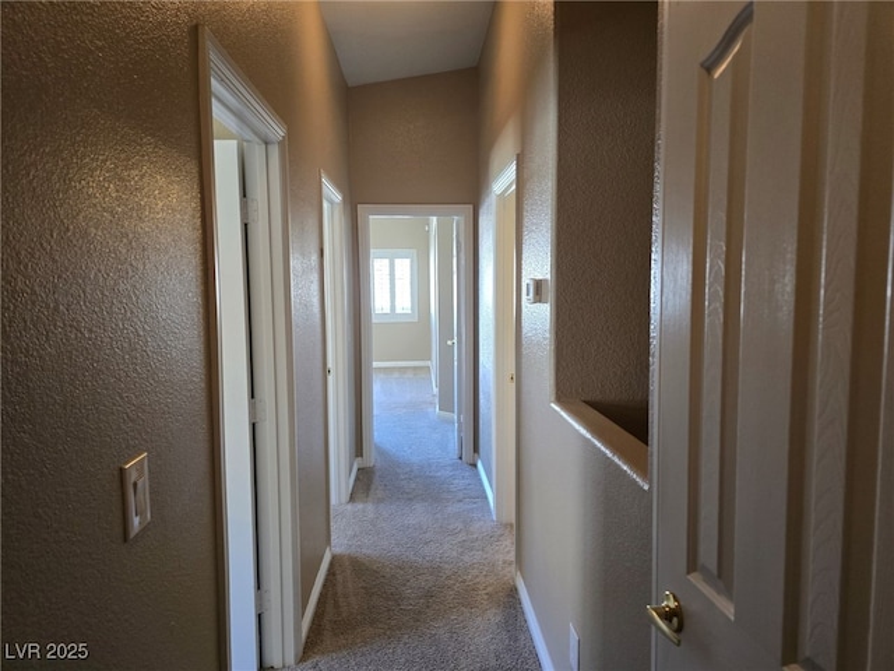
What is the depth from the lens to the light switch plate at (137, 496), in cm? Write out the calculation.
Edge pixels: (133, 458), (137, 534)
Real size across the view ≈ 12.4 cm
Size in the image = sqrt((137 - 133)^2 + (534 - 458)^2) = 76 px
Focal length ≈ 590 px
Depth = focal length * real size / size in the image = 590 * 12.4 / 76 = 96.3 cm
